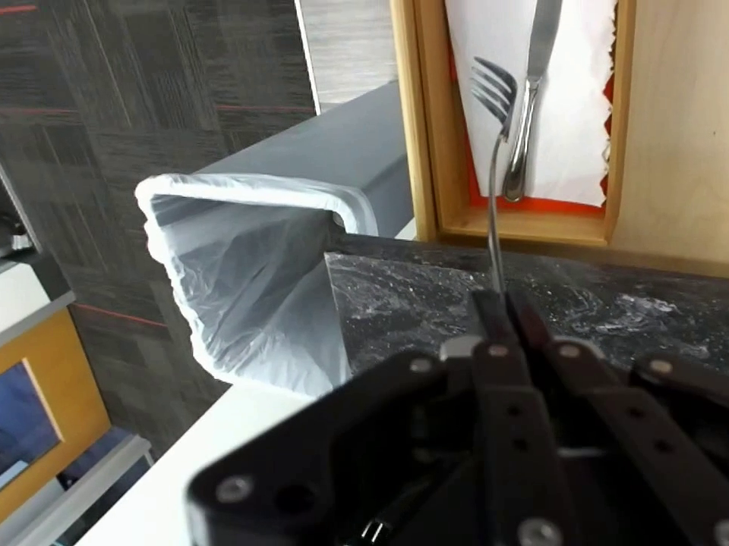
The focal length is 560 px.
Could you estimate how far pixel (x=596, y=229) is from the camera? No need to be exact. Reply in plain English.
Estimated at 47 cm.
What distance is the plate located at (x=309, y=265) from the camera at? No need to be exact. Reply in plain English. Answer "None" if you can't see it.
None
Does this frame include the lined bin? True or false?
true
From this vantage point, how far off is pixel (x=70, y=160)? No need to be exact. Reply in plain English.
Its depth is about 214 cm.
